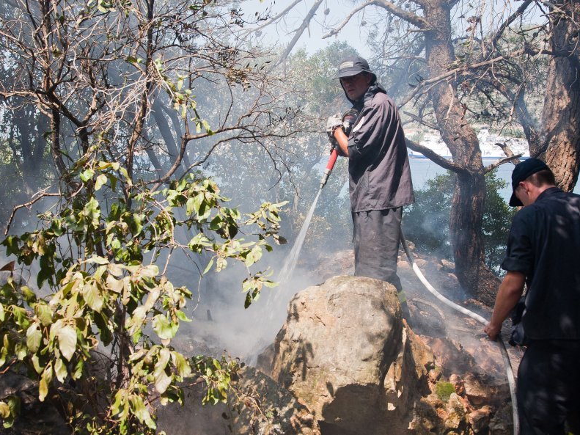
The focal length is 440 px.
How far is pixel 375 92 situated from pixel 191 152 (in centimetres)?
749

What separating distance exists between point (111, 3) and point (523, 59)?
22.0 ft

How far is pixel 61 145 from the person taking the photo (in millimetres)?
7337

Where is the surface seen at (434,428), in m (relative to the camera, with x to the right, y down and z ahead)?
(1.17, 1.71, 3.63)

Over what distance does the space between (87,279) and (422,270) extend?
8188 millimetres

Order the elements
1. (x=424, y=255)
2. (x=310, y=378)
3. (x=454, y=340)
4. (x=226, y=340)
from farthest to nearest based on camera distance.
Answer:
(x=424, y=255)
(x=226, y=340)
(x=454, y=340)
(x=310, y=378)

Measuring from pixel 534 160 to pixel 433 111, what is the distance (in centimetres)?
596

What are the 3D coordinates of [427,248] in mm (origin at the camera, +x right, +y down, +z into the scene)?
(2975, 664, 9626)

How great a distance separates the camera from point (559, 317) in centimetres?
263

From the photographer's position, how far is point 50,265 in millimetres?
2017

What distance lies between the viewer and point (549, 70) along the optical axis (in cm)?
668

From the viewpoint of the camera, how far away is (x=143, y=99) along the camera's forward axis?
7.93 ft

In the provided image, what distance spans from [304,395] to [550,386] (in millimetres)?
1659

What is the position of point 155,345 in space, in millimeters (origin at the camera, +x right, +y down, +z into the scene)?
(-524, 497, 1697)

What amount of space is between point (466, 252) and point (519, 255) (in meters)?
5.49

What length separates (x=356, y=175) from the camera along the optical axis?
435cm

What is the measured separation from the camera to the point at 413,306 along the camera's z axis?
17.8 ft

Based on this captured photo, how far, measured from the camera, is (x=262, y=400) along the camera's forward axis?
3.15 metres

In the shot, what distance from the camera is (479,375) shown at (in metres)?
4.21

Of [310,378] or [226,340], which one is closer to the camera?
[310,378]

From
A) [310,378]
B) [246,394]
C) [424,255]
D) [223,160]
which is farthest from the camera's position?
[223,160]

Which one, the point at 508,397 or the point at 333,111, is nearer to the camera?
the point at 508,397
